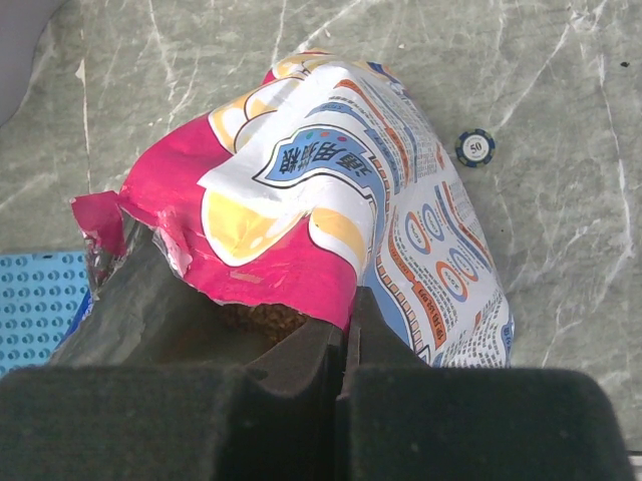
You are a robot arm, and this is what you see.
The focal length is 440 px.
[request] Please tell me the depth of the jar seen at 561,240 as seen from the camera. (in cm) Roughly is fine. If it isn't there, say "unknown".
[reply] unknown
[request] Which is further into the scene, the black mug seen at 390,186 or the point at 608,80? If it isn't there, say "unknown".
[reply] unknown
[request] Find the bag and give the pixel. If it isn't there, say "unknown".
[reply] 337,200
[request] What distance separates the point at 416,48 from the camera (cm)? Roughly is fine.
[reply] 44
